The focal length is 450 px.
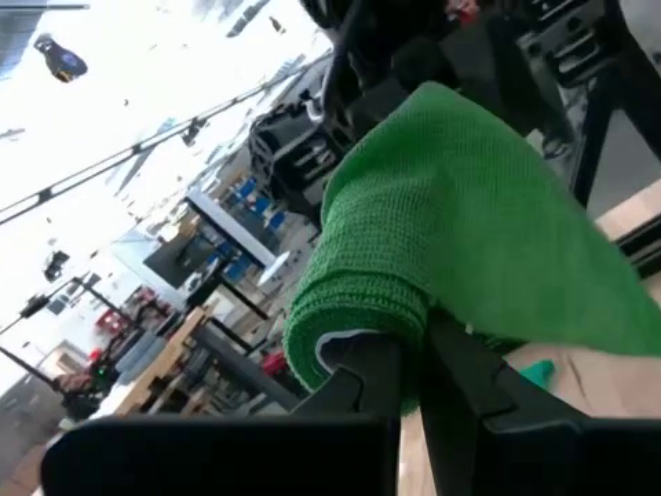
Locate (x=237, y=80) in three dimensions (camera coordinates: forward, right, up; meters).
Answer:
(5.512, -1.109, 2.024)

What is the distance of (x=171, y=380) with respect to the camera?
281.1cm

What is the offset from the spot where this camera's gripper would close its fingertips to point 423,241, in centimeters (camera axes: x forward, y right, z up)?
(0.2, 0.4, 2.2)

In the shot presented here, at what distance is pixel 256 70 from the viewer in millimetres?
5537

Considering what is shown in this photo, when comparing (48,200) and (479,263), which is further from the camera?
(48,200)

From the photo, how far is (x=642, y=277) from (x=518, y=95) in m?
0.438

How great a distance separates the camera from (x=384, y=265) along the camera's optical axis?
101 millimetres

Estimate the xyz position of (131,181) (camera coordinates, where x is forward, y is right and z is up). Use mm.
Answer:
(4980, -2121, 717)

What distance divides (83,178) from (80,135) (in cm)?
44.1

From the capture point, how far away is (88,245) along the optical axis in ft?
15.606

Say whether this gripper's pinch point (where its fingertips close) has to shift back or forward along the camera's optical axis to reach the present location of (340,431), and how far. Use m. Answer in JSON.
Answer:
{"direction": "back", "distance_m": 0.073}

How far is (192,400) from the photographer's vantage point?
2.798m

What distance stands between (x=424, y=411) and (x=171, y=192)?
17.683 ft

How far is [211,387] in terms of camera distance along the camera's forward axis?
2.936m

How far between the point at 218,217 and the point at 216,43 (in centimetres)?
250.0

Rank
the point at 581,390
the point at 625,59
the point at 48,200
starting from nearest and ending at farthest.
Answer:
the point at 625,59 → the point at 581,390 → the point at 48,200

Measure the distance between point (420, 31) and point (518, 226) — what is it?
15.0 cm

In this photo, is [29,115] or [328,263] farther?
[29,115]

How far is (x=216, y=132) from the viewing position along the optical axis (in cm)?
542.9

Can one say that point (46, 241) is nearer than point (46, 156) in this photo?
No

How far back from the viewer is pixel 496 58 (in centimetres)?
20.9

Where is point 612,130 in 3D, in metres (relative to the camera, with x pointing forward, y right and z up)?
(0.444, 0.297, 0.124)

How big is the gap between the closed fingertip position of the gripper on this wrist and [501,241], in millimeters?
39

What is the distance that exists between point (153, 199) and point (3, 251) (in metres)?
1.407

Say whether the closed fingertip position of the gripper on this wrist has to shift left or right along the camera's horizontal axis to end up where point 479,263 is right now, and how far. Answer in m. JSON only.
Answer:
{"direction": "right", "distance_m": 0.021}

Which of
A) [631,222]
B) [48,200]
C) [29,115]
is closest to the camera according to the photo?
[631,222]

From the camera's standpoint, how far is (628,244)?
55.1cm
